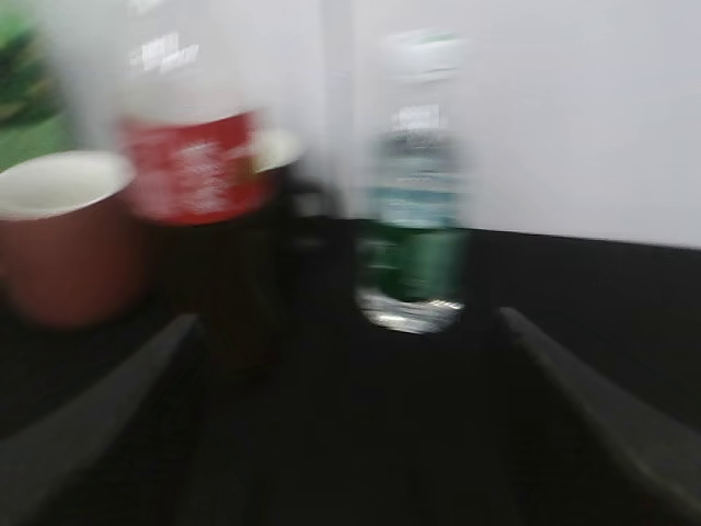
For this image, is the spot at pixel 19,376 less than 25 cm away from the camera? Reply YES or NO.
NO.
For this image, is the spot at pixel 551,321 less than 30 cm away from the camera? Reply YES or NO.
NO.
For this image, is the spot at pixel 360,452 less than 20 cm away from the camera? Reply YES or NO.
NO.
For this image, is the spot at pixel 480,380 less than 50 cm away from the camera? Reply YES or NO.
YES.
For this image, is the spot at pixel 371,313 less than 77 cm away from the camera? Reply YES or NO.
YES.
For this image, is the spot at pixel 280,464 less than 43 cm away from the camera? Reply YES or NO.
YES.
